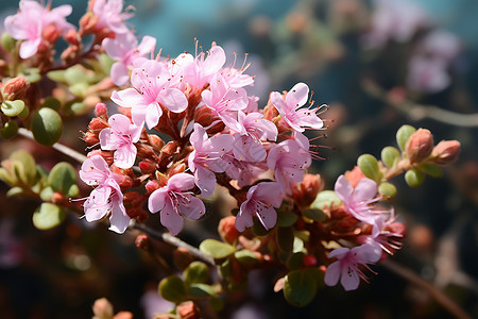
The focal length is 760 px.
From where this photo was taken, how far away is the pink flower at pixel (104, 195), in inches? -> 6.4 in
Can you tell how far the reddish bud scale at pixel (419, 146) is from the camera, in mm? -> 181 mm
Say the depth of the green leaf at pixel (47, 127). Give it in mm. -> 177 mm
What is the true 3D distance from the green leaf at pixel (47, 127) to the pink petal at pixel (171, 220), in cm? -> 3.9 cm
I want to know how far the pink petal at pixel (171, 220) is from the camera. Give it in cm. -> 16.3 cm
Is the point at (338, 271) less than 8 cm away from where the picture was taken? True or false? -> False
